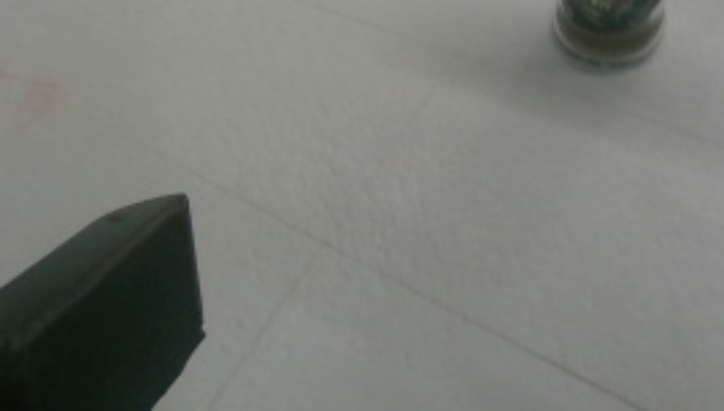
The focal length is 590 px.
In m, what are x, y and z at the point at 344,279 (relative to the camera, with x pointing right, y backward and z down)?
(-0.005, -0.194, 0.024)

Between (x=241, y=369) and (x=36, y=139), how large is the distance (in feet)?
0.47

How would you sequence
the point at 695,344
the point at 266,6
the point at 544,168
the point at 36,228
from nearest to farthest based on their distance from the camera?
the point at 695,344
the point at 544,168
the point at 36,228
the point at 266,6

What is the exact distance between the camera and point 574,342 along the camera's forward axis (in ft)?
0.55

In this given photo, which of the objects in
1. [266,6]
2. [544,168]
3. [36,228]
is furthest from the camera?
[266,6]

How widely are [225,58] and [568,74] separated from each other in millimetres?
143

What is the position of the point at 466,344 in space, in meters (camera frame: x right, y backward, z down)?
(0.032, -0.175, 0.042)

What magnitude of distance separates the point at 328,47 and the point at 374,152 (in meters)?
0.06

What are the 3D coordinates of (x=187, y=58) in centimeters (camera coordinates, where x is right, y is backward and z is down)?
(-7.4, -26.1, -6.4)

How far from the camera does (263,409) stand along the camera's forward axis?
0.591ft

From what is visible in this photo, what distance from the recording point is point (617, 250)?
0.18 m

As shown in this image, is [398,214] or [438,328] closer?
[438,328]

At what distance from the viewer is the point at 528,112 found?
0.21 m

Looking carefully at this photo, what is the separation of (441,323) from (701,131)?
0.11 m

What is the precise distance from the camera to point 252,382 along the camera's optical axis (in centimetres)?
18.5

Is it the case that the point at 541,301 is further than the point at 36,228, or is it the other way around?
the point at 36,228

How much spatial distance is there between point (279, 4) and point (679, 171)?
0.598 ft

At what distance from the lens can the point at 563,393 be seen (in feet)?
0.53

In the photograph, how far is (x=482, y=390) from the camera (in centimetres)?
16.7

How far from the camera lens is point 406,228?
198 millimetres

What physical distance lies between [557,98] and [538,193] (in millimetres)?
41

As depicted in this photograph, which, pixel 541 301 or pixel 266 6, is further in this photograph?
pixel 266 6

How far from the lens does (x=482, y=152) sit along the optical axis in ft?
0.67
